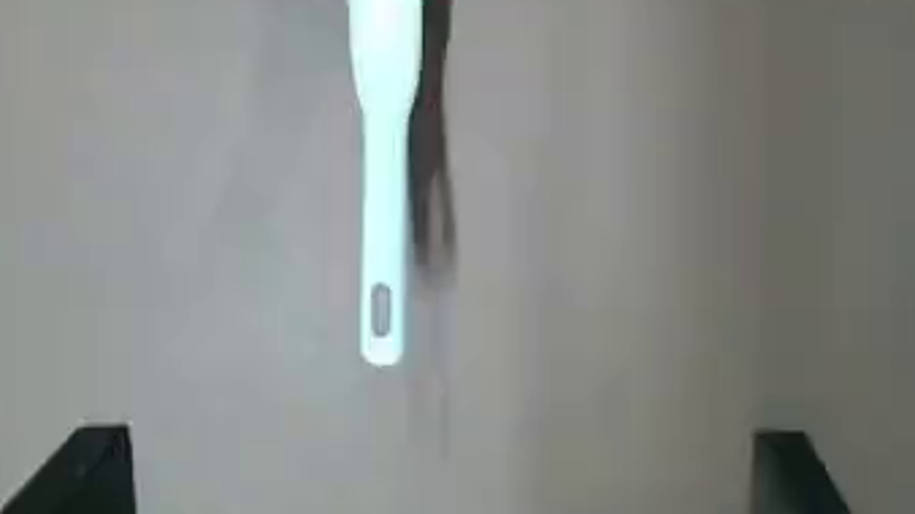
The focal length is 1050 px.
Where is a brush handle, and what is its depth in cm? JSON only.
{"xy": [383, 131], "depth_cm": 56.0}
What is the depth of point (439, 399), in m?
0.63
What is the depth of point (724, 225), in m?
0.61
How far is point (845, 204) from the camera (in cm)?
60.7
